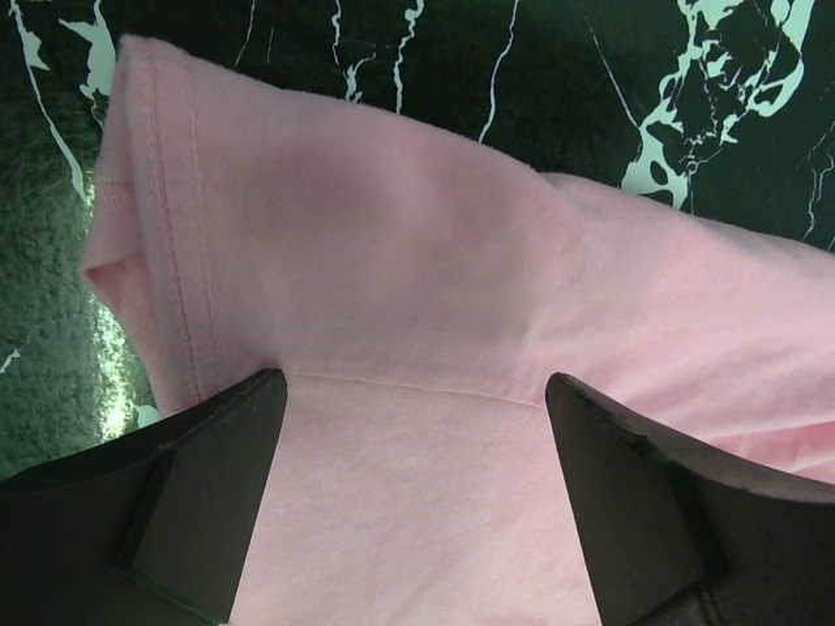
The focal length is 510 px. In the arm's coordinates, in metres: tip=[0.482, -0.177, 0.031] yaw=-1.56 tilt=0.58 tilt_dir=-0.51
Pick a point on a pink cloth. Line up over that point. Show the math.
Pink cloth: at (355, 248)
Spot straight below the gripper: (406, 373)
Offset right in the picture ≈ -0.015 m
Offset up in the picture ≈ 0.040 m
Picture right, in the arm's axes = (cos(yaw), sin(yaw)) = (cos(-1.56), sin(-1.56)) = (0.011, -1.000)
Picture up, in the arm's axes = (-sin(yaw), cos(yaw)) = (1.000, 0.011)
Move = offset right × picture right + offset up × picture up = -0.015 × (0.011, -1.000) + 0.040 × (1.000, 0.011) = (0.040, 0.015) m
New position = tip + move = (0.482, -0.177) + (0.040, 0.015) = (0.522, -0.162) m
Length of the move = √(0.040² + 0.015²) = 0.043 m
Lined up before the move (within 0.02 m)? 0.043 ≥ 0.02, so no
